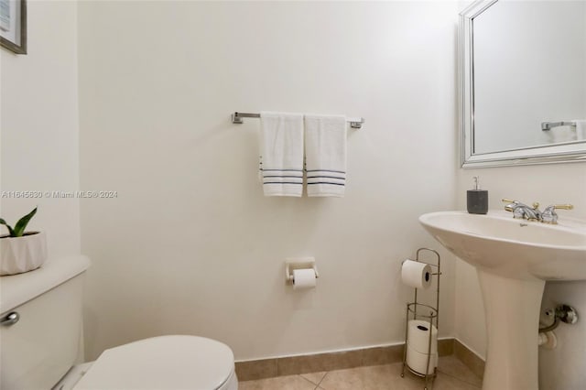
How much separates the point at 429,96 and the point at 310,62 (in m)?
0.68

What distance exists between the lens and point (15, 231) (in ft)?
2.29

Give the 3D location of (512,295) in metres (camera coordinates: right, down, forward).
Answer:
(0.73, 0.33, 0.82)

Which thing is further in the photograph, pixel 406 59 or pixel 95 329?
pixel 406 59

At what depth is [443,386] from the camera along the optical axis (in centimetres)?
119

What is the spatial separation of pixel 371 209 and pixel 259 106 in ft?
2.53

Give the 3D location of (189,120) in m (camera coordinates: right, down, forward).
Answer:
(-0.48, -0.35, 1.15)

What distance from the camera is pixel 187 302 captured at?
3.86 ft

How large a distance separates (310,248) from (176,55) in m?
1.11

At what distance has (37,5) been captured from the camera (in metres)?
0.90

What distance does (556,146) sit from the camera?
944 millimetres

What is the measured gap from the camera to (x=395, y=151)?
133 cm

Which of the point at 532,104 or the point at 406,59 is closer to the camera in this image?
the point at 532,104

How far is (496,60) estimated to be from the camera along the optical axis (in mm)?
1201

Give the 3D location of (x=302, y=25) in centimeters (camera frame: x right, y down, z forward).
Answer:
(5, -84, 123)

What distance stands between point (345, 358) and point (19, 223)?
56.6 inches

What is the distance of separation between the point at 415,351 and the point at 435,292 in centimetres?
35

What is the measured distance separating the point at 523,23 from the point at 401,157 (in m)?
0.74

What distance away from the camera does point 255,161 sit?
1206mm

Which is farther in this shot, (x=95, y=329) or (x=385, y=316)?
(x=385, y=316)

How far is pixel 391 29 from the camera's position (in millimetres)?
1304
